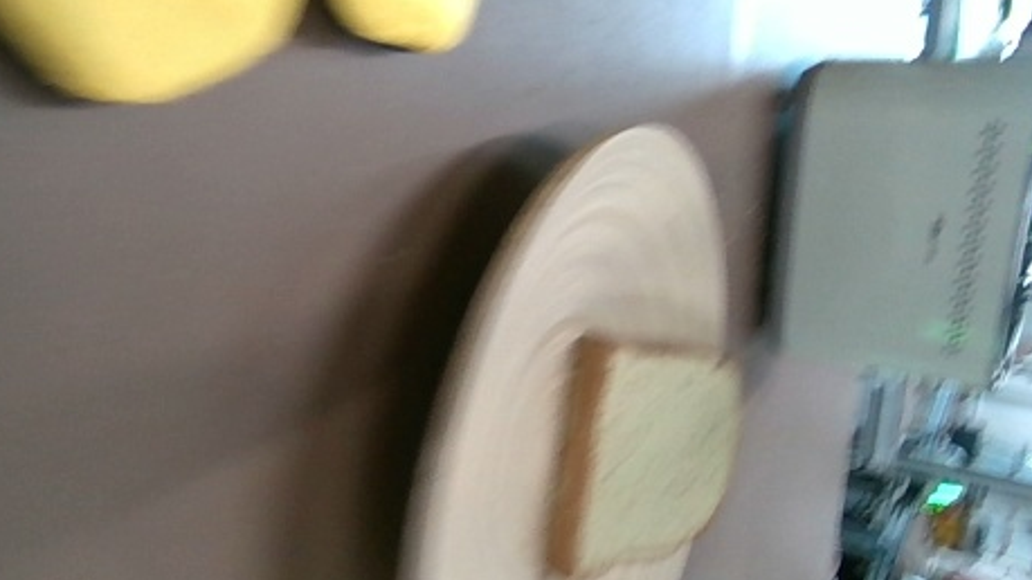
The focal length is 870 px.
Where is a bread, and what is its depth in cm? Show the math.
Pixel: (655, 412)
Edges: (633, 561), (662, 349)
Apparent size = √((662 − 633)² + (561 − 349)²) = 214 px
Actual size ≈ 10.8 cm
Distance from the camera = focal length × actual size / apparent size = 870 × 10.8 / 214 = 43.9 cm
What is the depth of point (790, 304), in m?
0.711
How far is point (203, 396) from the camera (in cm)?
24.2
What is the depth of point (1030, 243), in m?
0.634
